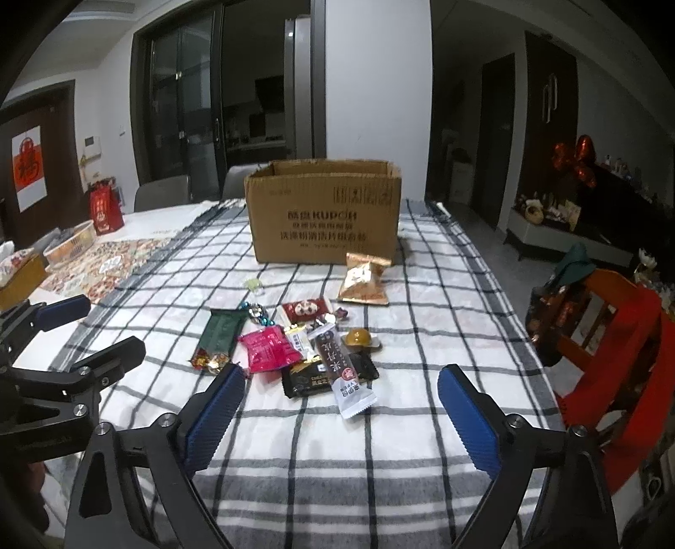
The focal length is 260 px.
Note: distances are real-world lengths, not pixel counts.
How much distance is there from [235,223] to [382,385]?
54.5 cm

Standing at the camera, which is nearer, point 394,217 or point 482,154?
point 394,217

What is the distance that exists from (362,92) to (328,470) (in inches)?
60.66

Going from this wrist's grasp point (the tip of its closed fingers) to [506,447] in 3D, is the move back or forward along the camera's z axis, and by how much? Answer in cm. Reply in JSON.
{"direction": "back", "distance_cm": 7.3}

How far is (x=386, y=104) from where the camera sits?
1.138 m

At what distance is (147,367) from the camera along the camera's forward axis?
240 mm

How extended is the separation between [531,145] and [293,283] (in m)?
2.534

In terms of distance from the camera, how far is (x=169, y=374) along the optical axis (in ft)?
0.775

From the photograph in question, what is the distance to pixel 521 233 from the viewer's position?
6.048 ft

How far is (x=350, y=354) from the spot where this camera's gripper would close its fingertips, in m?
0.132

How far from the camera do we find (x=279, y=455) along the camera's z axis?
179mm

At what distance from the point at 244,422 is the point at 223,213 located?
2.092 ft

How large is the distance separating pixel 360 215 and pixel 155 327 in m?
0.336

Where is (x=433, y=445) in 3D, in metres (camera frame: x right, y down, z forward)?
(0.077, 0.131, 0.182)

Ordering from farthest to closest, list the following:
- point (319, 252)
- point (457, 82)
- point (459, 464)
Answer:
point (457, 82), point (319, 252), point (459, 464)

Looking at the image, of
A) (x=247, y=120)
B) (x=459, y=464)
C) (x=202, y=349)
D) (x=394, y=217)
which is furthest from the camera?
(x=247, y=120)

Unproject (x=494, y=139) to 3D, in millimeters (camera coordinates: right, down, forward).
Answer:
(1764, -1752, 2245)

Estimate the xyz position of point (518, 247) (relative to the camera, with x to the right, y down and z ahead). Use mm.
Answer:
(1646, -407, 1995)

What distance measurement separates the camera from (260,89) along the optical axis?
8.778ft

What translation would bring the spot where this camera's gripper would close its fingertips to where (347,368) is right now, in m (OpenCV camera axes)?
(0.004, 0.031, 0.093)

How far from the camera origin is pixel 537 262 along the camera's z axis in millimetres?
1904

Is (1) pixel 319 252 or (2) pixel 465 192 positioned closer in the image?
(1) pixel 319 252

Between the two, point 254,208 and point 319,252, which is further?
point 319,252

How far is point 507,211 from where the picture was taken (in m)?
2.157

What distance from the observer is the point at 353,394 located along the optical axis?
0.669 ft

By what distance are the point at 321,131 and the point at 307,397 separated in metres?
1.447

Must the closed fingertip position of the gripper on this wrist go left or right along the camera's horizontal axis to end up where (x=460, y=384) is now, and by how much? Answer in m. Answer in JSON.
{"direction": "right", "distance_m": 0.046}
